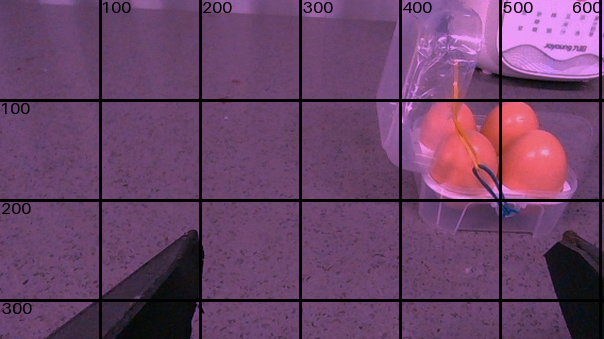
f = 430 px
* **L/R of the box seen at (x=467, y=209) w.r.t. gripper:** right
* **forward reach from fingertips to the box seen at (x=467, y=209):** 0.132 meters
